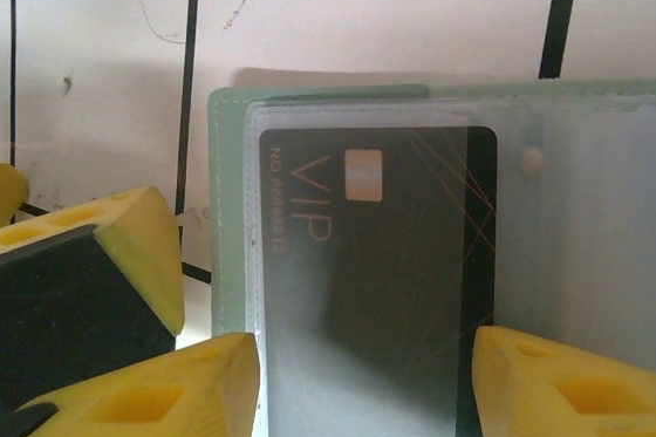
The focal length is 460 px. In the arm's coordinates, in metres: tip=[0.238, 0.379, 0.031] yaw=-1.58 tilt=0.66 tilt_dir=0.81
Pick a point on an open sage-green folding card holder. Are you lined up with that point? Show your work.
Open sage-green folding card holder: at (229, 250)
Going straight down, the gripper lands at: (389, 336)
Gap right in the image ≈ -0.051 m
Gap up in the image ≈ 0.016 m
Image right, in the arm's axes = (cos(yaw), sin(yaw)) = (cos(-1.58), sin(-1.58)) = (-0.009, -1.000)
Image up, in the arm's axes = (-sin(yaw), cos(yaw)) = (1.000, -0.009)
Move = gap right · image right + gap up · image up = -0.051 · (-0.009, -1.000) + 0.016 · (1.000, -0.009) = (0.016, 0.051) m
New position = tip + move = (0.238, 0.379) + (0.016, 0.051) = (0.254, 0.430) m
Length of the move = √(0.016² + 0.051²) = 0.053 m
Lined up (within 0.02 m)? 0.053 ≥ 0.02, so no
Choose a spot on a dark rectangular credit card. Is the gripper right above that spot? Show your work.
Dark rectangular credit card: at (380, 250)
Going straight down, the gripper lands at: (389, 336)
Gap right in the image ≈ -0.002 m
Gap up in the image ≈ 0.020 m
Image right, in the arm's axes = (cos(yaw), sin(yaw)) = (cos(-1.58), sin(-1.58)) = (-0.009, -1.000)
Image up, in the arm's axes = (-sin(yaw), cos(yaw)) = (1.000, -0.009)
Move = gap right · image right + gap up · image up = -0.002 · (-0.009, -1.000) + 0.020 · (1.000, -0.009) = (0.020, 0.002) m
New position = tip + move = (0.238, 0.379) + (0.020, 0.002) = (0.258, 0.381) m
Length of the move = √(0.020² + 0.002²) = 0.02010 m
Lined up (within 0.02 m)? 0.02010 ≥ 0.02, so no
